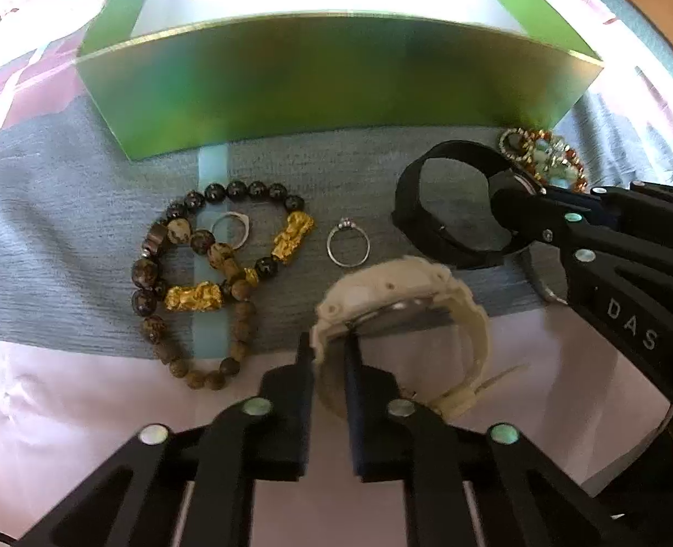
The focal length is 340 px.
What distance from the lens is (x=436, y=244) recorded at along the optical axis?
0.130 metres

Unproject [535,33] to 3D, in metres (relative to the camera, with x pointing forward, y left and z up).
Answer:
(0.169, -0.149, 0.174)

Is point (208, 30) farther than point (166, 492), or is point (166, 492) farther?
point (208, 30)

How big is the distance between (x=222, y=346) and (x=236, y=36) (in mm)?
120

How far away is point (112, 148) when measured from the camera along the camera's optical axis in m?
0.147

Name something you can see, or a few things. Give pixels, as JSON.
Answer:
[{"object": "cream watch", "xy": [403, 325]}]

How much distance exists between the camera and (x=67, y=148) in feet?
0.472

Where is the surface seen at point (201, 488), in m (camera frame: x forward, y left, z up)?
(0.052, 0.026, -0.042)

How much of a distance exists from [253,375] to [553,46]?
0.691ft

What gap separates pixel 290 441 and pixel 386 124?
158mm

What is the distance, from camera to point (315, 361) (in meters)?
0.109

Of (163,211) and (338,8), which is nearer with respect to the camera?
(163,211)

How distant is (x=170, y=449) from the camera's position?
6.4 centimetres

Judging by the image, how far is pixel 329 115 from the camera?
0.502ft

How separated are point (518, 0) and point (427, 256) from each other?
0.741ft

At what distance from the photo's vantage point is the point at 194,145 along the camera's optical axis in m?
0.150

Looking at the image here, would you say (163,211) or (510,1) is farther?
(510,1)

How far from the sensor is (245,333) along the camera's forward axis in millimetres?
131
